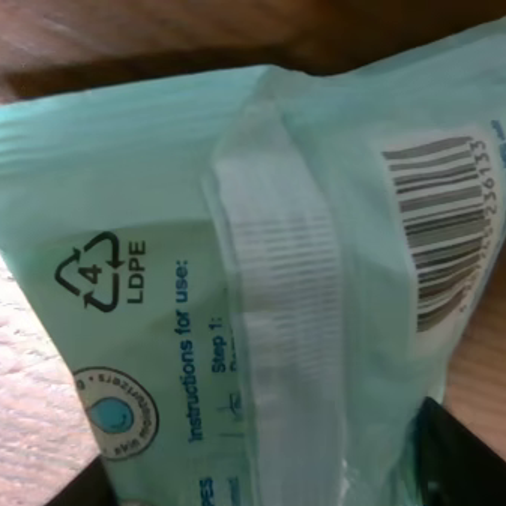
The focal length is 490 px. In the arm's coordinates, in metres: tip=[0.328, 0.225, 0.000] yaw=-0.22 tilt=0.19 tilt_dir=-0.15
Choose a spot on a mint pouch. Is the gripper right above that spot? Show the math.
Mint pouch: pixel (245, 218)
Going straight down, the gripper lands at: (278, 447)
Error right in the image: about -0.006 m
Error up in the image: about 0.049 m
Image right, in the arm's axes = (cos(yaw), sin(yaw)) = (cos(-0.22), sin(-0.22)) = (0.976, -0.218)
Image up, in the arm's axes = (-sin(yaw), cos(yaw)) = (0.218, 0.976)
Move = error right * image right + error up * image up = -0.006 * (0.976, -0.218) + 0.049 * (0.218, 0.976) = (0.005, 0.049) m
New position = tip + move = (0.328, 0.225) + (0.005, 0.049) = (0.333, 0.274) m
Distance to move = sqrt(0.005^2 + 0.049^2) = 0.049 m
Lined up (within 0.02 m)? 0.049 >= 0.02, so no
